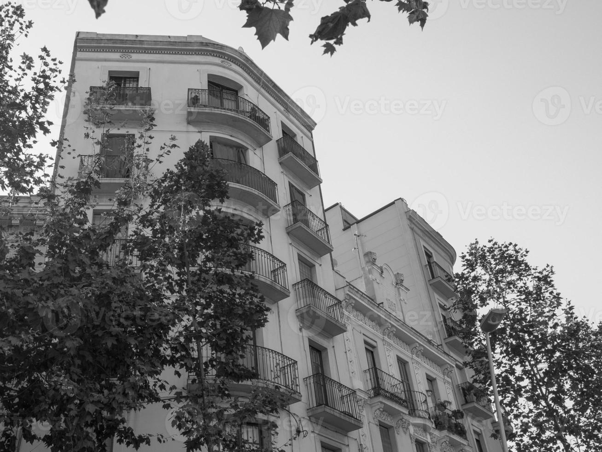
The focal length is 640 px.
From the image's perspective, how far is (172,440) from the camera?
14.2m

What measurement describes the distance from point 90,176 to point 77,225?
121 centimetres

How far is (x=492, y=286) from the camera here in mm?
22625

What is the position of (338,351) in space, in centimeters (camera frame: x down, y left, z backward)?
(389, -118, -1992)

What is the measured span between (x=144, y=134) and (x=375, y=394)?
1065 centimetres

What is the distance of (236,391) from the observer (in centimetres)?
1520

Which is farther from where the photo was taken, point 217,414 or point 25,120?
point 25,120

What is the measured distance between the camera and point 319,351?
63.9 ft

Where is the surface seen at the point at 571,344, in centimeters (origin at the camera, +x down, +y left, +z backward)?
(379, -866, -2047)

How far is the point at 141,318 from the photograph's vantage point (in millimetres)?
11375

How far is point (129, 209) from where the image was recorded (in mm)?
15164

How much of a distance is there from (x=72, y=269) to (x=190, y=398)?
123 inches

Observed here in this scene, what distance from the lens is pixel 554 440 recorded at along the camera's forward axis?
744 inches

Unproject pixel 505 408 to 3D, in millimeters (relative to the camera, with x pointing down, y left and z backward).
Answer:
(5741, -6445, -20172)

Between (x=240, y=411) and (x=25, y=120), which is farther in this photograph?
(x=25, y=120)

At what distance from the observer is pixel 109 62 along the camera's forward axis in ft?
69.9

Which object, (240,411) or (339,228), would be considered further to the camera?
(339,228)

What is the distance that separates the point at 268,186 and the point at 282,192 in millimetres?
1369

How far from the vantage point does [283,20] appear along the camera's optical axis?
4605mm

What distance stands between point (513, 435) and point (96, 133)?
15770 millimetres

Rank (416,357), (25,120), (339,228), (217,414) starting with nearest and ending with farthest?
1. (217,414)
2. (25,120)
3. (416,357)
4. (339,228)

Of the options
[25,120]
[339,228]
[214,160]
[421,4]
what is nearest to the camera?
[421,4]

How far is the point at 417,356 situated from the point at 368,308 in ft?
12.9
